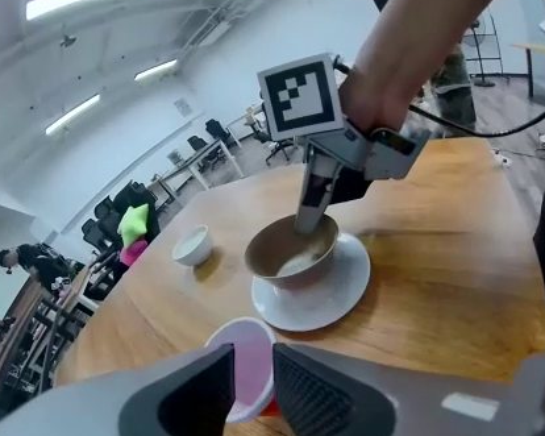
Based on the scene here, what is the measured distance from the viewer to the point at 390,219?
0.255 meters

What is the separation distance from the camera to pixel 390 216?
0.852 feet

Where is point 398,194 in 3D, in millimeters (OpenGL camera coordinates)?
(192, 41, -284)

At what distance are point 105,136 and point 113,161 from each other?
68.9 cm

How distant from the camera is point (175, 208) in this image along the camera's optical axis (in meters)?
4.444

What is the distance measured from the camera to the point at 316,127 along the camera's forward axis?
0.169 metres

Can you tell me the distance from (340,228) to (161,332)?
0.358 meters

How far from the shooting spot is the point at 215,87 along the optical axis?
211.61 inches

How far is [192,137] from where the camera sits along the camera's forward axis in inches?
176.48

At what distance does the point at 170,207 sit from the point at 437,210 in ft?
17.906

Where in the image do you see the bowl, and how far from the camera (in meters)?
(287, 252), 0.274 meters

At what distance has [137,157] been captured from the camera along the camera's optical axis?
4.692 m

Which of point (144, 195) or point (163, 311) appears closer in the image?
point (163, 311)

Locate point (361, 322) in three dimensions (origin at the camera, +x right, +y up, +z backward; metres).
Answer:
(0.089, -0.099, -0.170)

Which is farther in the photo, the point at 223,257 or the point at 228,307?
the point at 223,257

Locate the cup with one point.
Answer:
(248,360)

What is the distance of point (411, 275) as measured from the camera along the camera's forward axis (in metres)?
0.180

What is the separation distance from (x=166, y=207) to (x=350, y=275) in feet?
19.164

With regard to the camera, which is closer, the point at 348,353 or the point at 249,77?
the point at 348,353
